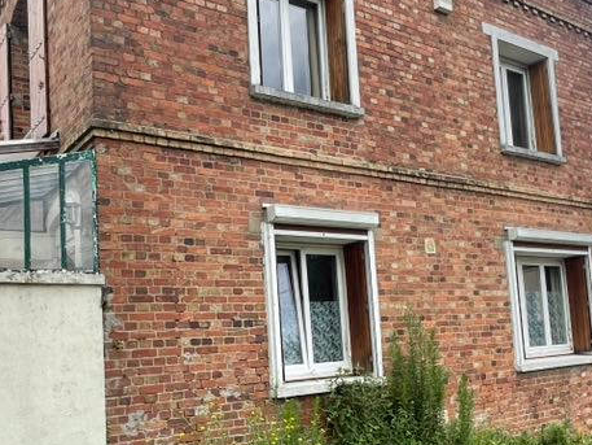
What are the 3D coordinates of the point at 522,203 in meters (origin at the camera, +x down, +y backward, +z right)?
(-0.25, -8.86, 3.16)

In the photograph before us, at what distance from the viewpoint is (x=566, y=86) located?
10.2 meters

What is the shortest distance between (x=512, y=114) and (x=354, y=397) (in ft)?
19.1

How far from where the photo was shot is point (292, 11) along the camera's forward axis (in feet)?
25.2

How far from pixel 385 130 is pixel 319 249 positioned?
5.49 feet

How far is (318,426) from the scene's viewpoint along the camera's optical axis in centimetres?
604

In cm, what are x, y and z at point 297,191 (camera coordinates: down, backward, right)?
(-30, -658, 2)

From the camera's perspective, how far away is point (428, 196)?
25.4 feet

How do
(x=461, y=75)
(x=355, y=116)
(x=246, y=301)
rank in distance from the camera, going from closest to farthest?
(x=246, y=301), (x=355, y=116), (x=461, y=75)

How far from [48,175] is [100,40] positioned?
131 centimetres

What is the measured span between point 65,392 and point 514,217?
6.30 meters

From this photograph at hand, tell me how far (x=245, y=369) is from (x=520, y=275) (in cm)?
474

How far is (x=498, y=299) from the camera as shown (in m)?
8.15

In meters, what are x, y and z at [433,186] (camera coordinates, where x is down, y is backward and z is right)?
(-0.42, -7.83, 1.69)

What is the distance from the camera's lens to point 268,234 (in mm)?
6239

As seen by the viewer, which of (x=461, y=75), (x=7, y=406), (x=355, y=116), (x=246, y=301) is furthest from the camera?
(x=461, y=75)

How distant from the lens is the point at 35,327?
15.7ft

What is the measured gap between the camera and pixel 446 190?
26.1 feet

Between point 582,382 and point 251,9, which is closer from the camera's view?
point 251,9

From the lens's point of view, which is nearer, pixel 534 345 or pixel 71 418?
pixel 71 418

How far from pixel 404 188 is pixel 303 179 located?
1481 mm

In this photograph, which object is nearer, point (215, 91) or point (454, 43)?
point (215, 91)

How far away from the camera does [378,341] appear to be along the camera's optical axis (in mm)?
6732
